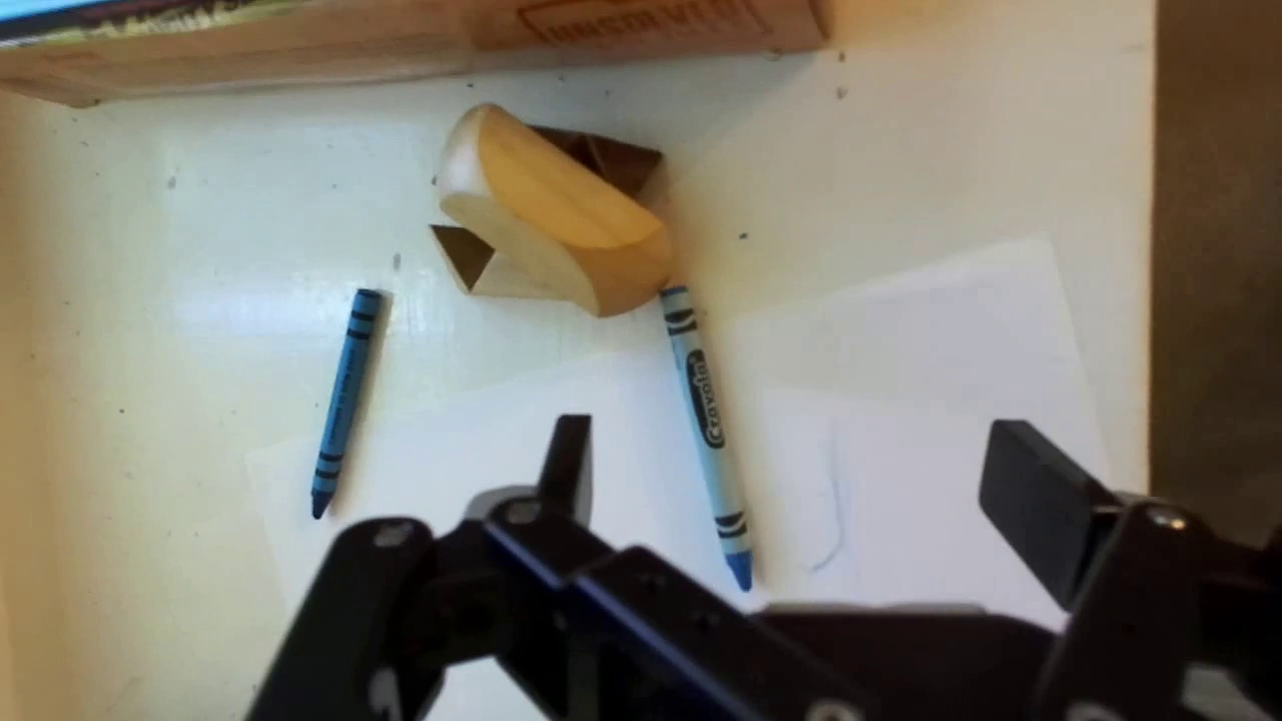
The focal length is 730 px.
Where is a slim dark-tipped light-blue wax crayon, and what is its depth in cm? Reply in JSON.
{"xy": [367, 301], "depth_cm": 24.8}
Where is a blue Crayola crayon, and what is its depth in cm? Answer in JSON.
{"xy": [678, 308], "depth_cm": 21.0}
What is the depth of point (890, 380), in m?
0.198
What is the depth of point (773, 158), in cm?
20.4
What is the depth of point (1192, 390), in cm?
107.9
